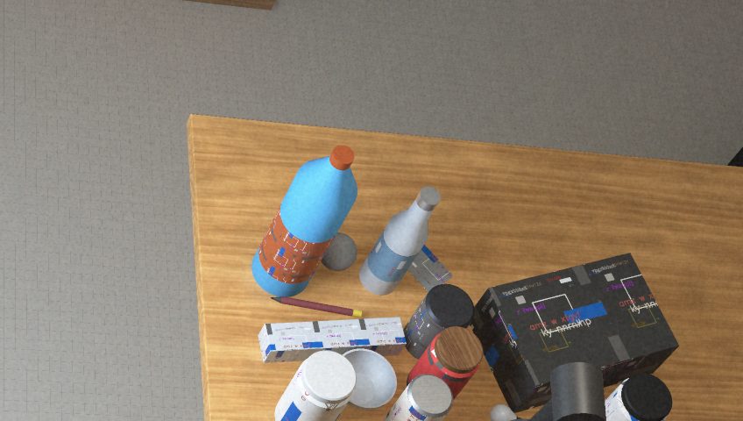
What depth would a depth sensor at the camera report for the bottle at (306, 224) in feet? Reply in plain English. -> The camera is separated from the bottle at (306, 224) by 8.2 feet.
distance from the spot at pixel (630, 358) to the jar at (640, 400) in feet? Reply in plain English. -> Measured in 3D, the distance from the spot at pixel (630, 358) to the jar at (640, 400) is 0.4 feet.
Next, the distance between the bowl at (371, 379) and the bottle at (306, 224). In feet, please. Reply in plain English. -> Taking depth into account, the bowl at (371, 379) and the bottle at (306, 224) are 0.9 feet apart.
Calculate the distance from the spot at pixel (611, 229) to the spot at pixel (572, 396). In feet, please. Reply in plain English. -> From the spot at pixel (611, 229) to the spot at pixel (572, 396) it is 2.5 feet.
Distance of the jar at (640, 400) from the lens in feet? Reply in plain English. -> The distance between the lens and the jar at (640, 400) is 8.5 feet.
the bowl at (371, 379) further than 20 feet from cam -> no
